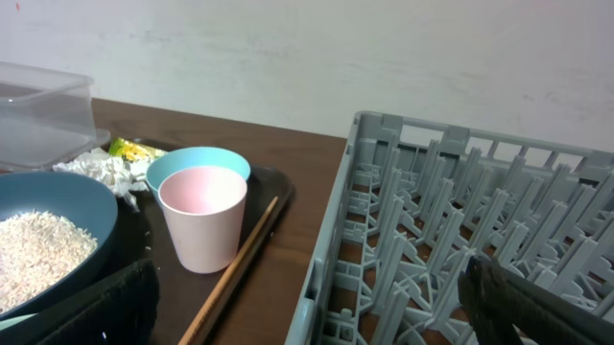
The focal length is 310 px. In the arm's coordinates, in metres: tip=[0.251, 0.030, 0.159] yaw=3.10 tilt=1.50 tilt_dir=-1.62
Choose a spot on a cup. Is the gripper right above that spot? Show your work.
Cup: at (202, 216)
Spot straight below the gripper: below the image
Error right in the image ≈ -0.073 m
Error up in the image ≈ 0.127 m
Image right, in the arm's axes = (cos(yaw), sin(yaw)) = (cos(3.10), sin(3.10)) = (-0.999, 0.042)
Image up, in the arm's axes = (-sin(yaw), cos(yaw)) = (-0.042, -0.999)
Move = error right × image right + error up × image up = -0.073 × (-0.999, 0.042) + 0.127 × (-0.042, -0.999) = (0.068, -0.130) m
Target = tip + move = (0.251, 0.030) + (0.068, -0.130) = (0.319, -0.100) m
Length of the move = √(0.068² + (-0.130)²) = 0.147 m
Lined up (within 0.02 m)? 0.147 ≥ 0.02, so no
